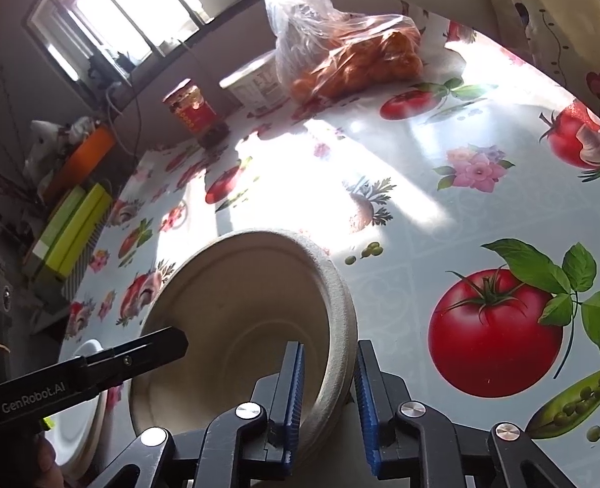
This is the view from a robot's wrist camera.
Of point (210, 324) and point (462, 88), the shallower in depth is point (210, 324).
The distance between the lens and point (555, 453) is seven centimetres.
Going straight from point (239, 52) to point (478, 202) covers sixty-seven centimetres.
Out of point (528, 302) and point (239, 52), the one further from the camera is point (239, 52).
Going straight from point (210, 324) to point (555, 453) covers nineteen centimetres.
Checking point (232, 152) against point (478, 202), the farther from the camera turns out to be point (232, 152).
Between point (462, 88) and point (528, 302), the distance is twenty-five centimetres.
